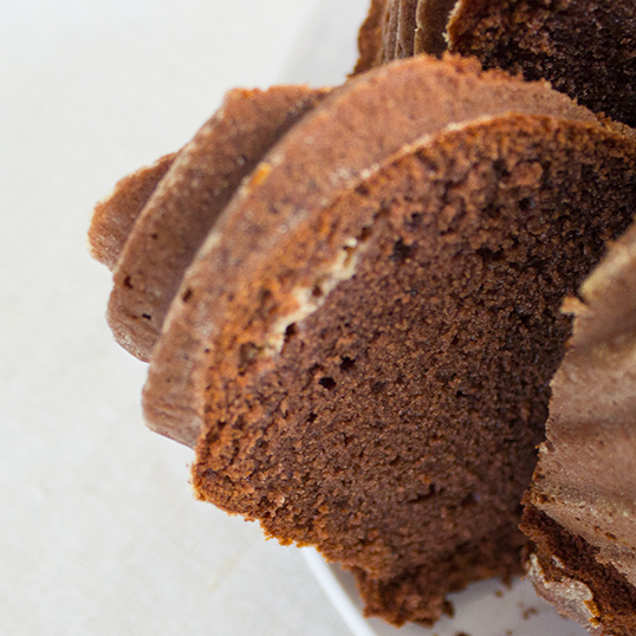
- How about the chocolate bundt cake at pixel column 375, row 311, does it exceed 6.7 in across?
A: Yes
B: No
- B
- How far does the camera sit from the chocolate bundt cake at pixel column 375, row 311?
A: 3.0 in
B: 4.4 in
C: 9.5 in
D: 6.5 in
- C
